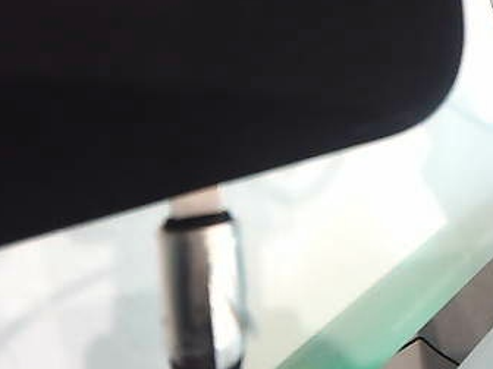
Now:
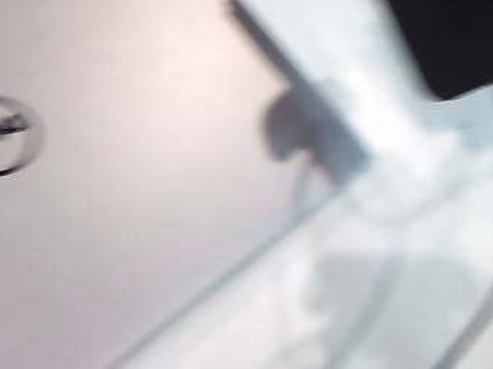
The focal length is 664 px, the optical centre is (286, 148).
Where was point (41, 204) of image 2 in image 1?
out of view
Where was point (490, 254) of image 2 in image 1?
hidden
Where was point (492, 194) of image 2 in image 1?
hidden
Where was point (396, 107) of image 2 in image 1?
out of view
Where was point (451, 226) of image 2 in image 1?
hidden
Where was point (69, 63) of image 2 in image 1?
out of view
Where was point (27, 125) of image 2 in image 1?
out of view
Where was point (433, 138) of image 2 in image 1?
out of view
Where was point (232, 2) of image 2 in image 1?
out of view
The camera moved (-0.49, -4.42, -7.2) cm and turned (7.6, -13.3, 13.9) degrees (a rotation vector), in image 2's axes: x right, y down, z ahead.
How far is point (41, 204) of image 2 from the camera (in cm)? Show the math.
In image 1: out of view, so can't triangulate
Depth ≈ 29.5 cm
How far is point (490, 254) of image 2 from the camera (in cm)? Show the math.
In image 1: hidden, so can't triangulate
Depth ≈ 39.4 cm
